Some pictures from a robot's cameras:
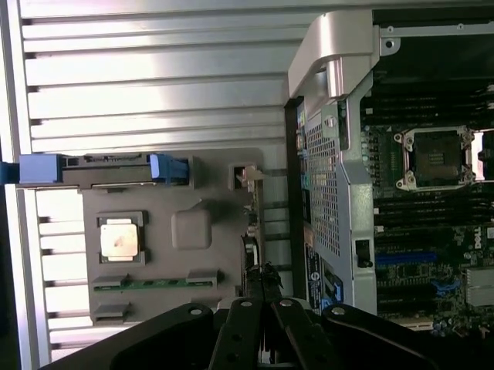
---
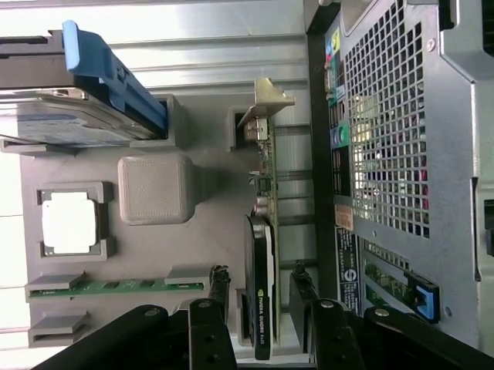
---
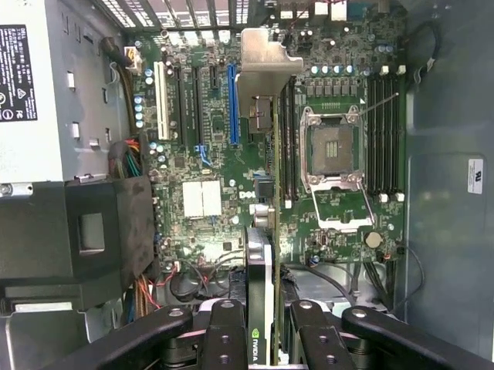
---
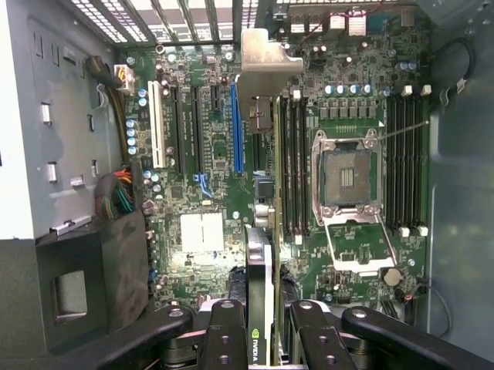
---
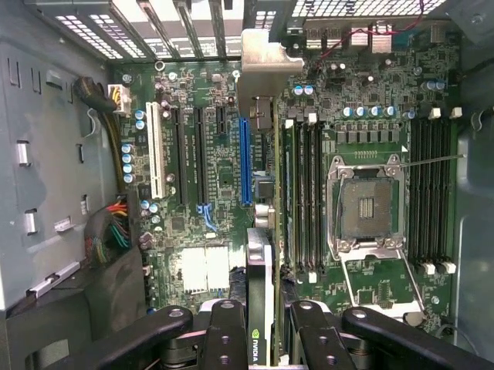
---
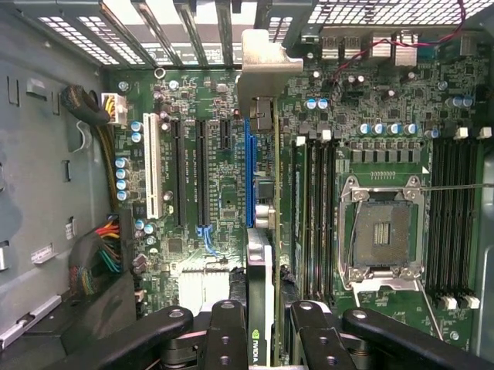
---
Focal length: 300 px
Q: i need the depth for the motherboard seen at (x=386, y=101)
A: About 10.2 inches.
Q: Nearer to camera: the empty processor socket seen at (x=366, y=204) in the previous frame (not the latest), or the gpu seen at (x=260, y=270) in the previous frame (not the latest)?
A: The gpu.
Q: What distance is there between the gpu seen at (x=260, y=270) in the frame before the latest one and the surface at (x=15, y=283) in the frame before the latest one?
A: About 5.0 inches.
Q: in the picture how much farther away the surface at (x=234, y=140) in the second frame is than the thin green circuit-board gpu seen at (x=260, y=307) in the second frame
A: About 1.3 inches.
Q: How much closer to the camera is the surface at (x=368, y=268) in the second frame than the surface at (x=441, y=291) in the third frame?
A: 3.0 inches.
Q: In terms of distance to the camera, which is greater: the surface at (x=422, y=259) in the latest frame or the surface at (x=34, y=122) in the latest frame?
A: The surface at (x=422, y=259) in the latest frame.
